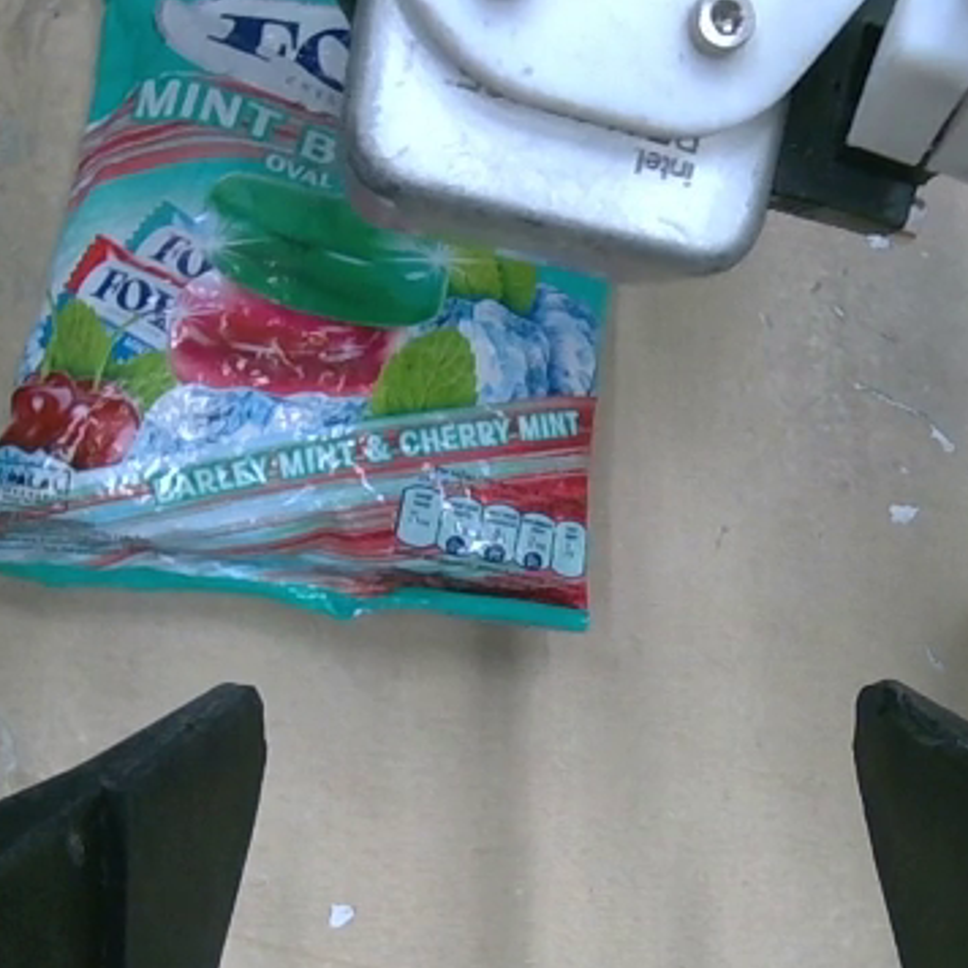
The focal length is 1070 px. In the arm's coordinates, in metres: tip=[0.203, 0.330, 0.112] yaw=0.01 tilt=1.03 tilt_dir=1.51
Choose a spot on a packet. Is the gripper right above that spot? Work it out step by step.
Packet: pixel (295, 401)
Spot straight below the gripper: (513, 716)
Offset right in the image ≈ -0.046 m
Offset up in the image ≈ 0.063 m
Image right, in the arm's axes = (cos(yaw), sin(yaw)) = (cos(0.01), sin(0.01)) = (1.000, 0.010)
Image up, in the arm's axes = (-sin(yaw), cos(yaw)) = (-0.010, 1.000)
Move = offset right * image right + offset up * image up = -0.046 * (1.000, 0.010) + 0.063 * (-0.010, 1.000) = (-0.047, 0.063) m
New position = tip + move = (0.203, 0.330) + (-0.047, 0.063) = (0.156, 0.393) m
Distance to move = sqrt((-0.047)^2 + 0.063^2) = 0.079 m
Lined up (within 0.02 m)? 0.079 >= 0.02, so no
